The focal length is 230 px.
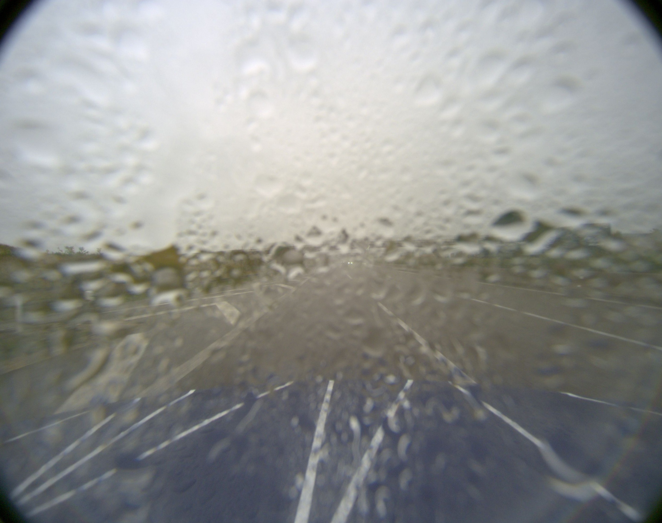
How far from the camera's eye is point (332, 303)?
9.20 meters

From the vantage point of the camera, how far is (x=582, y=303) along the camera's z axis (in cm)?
763

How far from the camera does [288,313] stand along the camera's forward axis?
7.87m

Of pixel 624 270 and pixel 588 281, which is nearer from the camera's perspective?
pixel 624 270

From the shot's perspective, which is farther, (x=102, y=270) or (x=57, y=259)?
(x=57, y=259)

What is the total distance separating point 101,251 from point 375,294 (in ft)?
232

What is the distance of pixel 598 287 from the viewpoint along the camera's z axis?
878 centimetres

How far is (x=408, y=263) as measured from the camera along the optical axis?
108ft

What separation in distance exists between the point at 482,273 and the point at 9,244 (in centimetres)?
8910

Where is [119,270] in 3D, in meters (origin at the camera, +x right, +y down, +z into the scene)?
(-37.91, 1.06, 41.33)

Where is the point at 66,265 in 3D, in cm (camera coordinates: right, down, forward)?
(-4330, 19, 3789)

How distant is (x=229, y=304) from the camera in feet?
33.5

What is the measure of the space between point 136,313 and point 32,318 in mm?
9801

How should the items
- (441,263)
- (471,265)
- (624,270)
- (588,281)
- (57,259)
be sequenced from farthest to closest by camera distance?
(57,259) → (441,263) → (471,265) → (588,281) → (624,270)

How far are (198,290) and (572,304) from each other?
24.6 m

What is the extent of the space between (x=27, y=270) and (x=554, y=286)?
5801cm

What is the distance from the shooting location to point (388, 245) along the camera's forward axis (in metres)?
71.4

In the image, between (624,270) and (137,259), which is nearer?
(624,270)

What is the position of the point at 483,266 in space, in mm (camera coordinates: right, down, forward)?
(10161, 148, 15614)

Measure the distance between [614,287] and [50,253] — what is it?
269 ft

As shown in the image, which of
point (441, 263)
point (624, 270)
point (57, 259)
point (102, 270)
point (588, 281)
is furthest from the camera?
point (57, 259)

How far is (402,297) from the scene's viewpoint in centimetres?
993

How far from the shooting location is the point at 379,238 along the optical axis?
7041 cm
